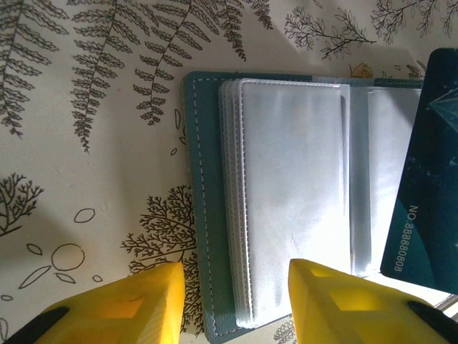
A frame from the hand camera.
1. The card holder at <207, 201>, left of the hand or right of it?
left
2. Lateral offset direction of the dark teal card at <422, 165> relative to the TCP: left or right?
right
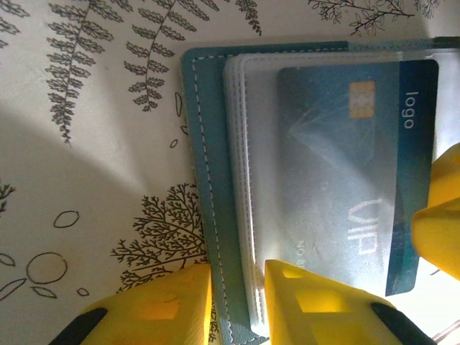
3. The card holder at <198, 144>, left of the hand or right of it?
left
